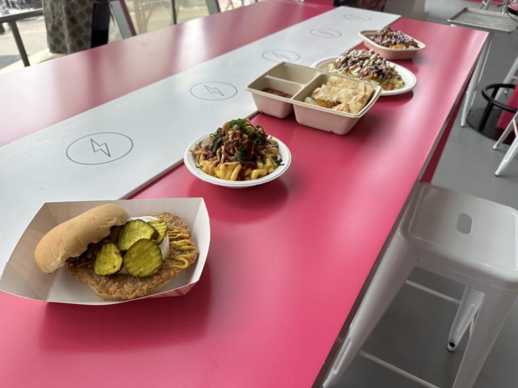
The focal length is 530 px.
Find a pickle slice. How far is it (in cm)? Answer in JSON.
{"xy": [135, 233], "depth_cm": 59.0}
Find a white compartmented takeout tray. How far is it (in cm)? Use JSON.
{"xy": [299, 92], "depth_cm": 92.7}
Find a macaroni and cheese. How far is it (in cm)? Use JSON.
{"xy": [238, 152], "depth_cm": 75.5}
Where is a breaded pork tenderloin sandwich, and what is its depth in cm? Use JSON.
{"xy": [118, 251], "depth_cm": 58.1}
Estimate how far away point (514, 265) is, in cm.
83.2
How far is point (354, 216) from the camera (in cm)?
71.9
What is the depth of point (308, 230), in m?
0.69
